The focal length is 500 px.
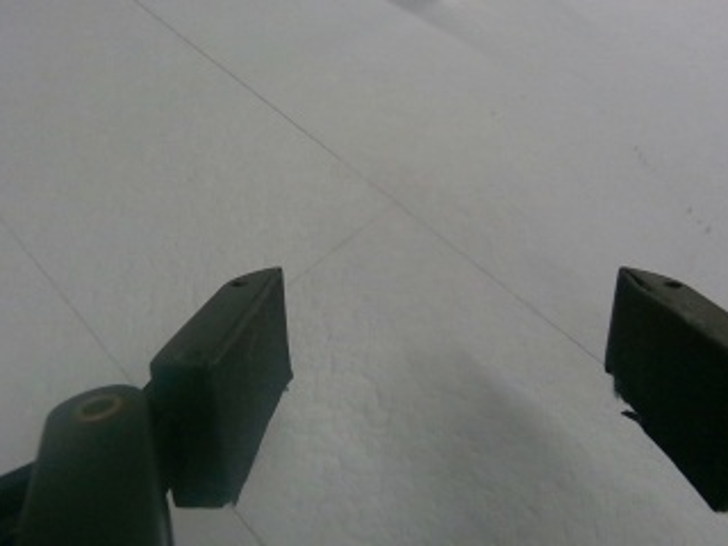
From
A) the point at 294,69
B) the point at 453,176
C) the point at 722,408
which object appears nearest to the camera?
the point at 722,408

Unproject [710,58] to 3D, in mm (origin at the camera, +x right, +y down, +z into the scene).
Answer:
(161, -100, 215)

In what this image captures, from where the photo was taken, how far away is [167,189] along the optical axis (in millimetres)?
166

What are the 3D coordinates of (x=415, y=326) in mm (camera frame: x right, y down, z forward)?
(15, 15, 141)

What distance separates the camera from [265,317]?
3.43 inches

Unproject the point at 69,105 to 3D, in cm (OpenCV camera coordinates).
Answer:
(-10.5, -6.0, 18.6)

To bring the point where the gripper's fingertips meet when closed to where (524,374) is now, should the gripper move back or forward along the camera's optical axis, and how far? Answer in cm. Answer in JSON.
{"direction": "forward", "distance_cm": 2.2}

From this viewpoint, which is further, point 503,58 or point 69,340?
point 503,58

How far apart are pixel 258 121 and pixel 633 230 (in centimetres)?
13.8

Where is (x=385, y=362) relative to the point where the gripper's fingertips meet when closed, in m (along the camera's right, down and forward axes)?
(-0.012, 0.018, 0.023)

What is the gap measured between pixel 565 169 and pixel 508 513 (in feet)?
0.390

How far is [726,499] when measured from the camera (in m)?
0.067

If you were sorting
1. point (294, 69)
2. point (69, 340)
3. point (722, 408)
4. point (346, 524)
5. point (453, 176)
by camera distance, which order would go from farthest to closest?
point (294, 69), point (453, 176), point (69, 340), point (346, 524), point (722, 408)

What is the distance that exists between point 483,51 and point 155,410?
20.0 centimetres

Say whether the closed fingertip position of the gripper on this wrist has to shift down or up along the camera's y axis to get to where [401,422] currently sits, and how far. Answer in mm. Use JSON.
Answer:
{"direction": "down", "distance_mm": 32}

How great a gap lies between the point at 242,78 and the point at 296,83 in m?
0.021

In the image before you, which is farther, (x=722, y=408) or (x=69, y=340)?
(x=69, y=340)

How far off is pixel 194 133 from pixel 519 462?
0.150m

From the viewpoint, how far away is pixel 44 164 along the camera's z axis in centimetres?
17.0

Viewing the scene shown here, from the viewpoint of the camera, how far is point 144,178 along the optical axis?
16.8 centimetres

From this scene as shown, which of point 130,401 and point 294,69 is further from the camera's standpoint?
point 294,69

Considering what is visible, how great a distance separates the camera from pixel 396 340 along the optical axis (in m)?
0.138

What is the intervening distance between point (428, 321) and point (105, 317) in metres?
0.089

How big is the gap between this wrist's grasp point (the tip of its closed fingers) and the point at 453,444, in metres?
0.039

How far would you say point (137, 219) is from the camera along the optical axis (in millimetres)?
159

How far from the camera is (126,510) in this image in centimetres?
5.1

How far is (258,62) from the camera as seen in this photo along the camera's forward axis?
202 millimetres
